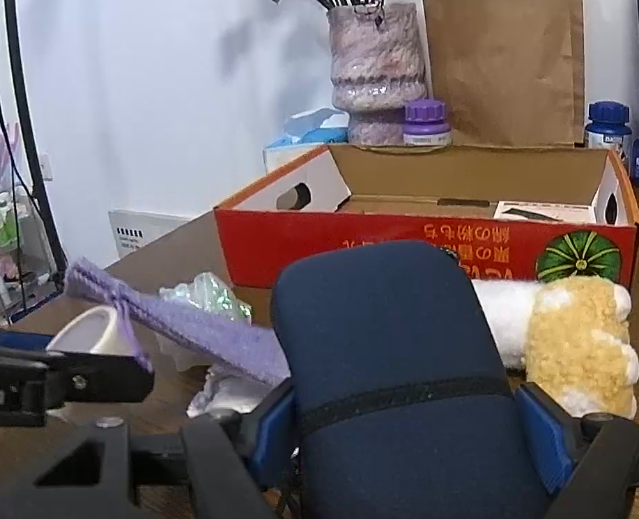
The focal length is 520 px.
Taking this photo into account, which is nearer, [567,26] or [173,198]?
[567,26]

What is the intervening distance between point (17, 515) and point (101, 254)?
161.2 cm

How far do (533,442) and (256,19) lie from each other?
0.925 m

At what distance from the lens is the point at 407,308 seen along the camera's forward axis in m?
0.138

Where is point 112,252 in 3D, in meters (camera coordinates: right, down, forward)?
(-0.631, -0.023, 1.484)

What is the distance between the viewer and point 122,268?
54.4 cm

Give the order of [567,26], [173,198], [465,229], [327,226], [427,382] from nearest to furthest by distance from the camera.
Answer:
[427,382] → [465,229] → [327,226] → [567,26] → [173,198]

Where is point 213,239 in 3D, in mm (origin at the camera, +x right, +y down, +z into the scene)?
(-121, -23, 581)

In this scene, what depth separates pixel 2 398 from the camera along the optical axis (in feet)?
0.416

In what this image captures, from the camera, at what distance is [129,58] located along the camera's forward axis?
43.79 inches

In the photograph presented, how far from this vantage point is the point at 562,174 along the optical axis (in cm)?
50.1

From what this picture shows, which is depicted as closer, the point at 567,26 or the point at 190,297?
the point at 190,297

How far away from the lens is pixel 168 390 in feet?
1.075

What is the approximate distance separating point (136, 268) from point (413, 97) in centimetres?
41.7

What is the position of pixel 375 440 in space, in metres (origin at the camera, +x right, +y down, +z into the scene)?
(0.012, 0.040, 0.110)

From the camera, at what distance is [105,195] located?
1387 millimetres

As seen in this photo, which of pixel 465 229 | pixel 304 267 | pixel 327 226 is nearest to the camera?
pixel 304 267

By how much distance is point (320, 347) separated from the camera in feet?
0.434

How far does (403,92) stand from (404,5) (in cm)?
12.2

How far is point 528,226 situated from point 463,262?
0.054 m

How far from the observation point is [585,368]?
8.29 inches

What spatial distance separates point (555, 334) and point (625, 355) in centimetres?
3.8
